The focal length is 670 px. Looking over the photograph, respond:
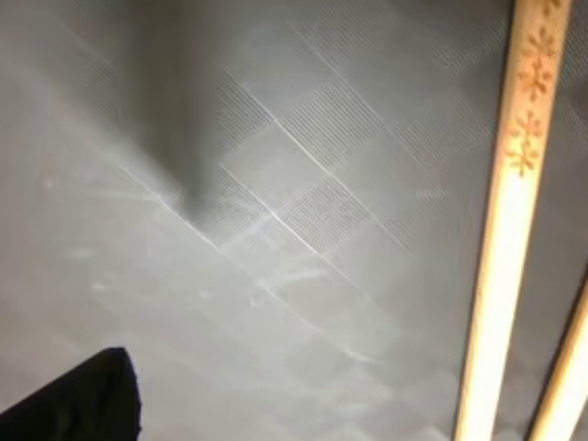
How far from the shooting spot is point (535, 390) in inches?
5.51

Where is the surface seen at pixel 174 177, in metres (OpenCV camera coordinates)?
(-0.019, -0.007, 0.115)

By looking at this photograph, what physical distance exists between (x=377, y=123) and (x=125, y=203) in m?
0.045

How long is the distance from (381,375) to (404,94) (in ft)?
0.206

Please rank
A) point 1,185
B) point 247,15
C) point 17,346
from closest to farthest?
point 247,15 < point 1,185 < point 17,346

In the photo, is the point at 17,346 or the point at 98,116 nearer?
the point at 98,116

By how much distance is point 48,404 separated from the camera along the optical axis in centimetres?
8.0

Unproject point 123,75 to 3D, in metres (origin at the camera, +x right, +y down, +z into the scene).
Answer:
(-0.026, -0.022, 0.105)

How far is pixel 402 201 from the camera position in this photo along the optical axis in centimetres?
11.5

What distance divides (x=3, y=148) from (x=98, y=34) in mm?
27

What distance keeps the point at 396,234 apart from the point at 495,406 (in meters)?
0.051

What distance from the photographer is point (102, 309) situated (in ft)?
0.436

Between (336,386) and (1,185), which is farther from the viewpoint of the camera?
(336,386)

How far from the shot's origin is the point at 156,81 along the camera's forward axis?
105 mm

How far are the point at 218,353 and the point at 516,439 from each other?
2.72 inches

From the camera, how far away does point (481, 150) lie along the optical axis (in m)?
0.108

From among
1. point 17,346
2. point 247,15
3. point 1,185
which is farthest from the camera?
point 17,346

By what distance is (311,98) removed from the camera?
10.5cm

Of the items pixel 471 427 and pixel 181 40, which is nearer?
pixel 181 40

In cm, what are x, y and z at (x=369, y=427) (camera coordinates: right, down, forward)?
(1.7, 4.5, 14.9)

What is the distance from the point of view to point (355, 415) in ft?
0.481

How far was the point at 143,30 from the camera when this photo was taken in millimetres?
100

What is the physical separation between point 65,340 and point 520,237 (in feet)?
0.290
